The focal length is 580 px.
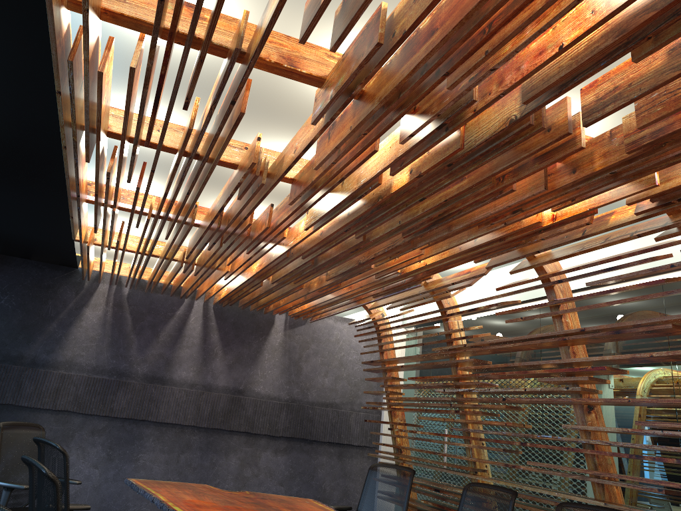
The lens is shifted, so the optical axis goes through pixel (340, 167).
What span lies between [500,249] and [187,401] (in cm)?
537

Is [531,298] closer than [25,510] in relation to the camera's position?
No

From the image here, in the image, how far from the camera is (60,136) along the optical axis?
3.84 meters

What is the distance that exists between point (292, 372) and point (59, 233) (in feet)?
13.3

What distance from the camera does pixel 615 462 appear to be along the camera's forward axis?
17.0ft

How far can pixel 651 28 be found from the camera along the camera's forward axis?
2.09 meters

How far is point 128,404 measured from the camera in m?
7.67

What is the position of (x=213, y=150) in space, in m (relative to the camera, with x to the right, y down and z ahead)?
(-0.83, -0.11, 3.81)

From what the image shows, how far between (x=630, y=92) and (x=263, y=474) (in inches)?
295

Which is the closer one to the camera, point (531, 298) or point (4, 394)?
point (531, 298)

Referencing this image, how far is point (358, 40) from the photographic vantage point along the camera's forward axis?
2.57m

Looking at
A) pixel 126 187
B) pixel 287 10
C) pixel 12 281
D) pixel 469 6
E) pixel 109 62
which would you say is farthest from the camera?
pixel 12 281

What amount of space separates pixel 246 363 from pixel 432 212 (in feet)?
17.8

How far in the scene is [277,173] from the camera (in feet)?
12.5

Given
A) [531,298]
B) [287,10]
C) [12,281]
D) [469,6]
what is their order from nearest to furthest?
[469,6] → [287,10] → [531,298] → [12,281]

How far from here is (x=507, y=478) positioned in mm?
6415

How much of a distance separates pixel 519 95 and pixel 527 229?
164cm

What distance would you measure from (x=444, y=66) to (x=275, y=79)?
1.66 metres

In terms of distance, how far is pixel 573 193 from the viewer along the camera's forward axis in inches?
137

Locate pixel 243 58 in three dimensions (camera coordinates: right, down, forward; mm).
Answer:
(-476, -533, 2851)

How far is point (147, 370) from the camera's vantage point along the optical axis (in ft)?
25.9

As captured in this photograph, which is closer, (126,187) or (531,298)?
(126,187)

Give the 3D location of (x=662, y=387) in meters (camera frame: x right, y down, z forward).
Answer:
(2.73, 1.86, 4.95)
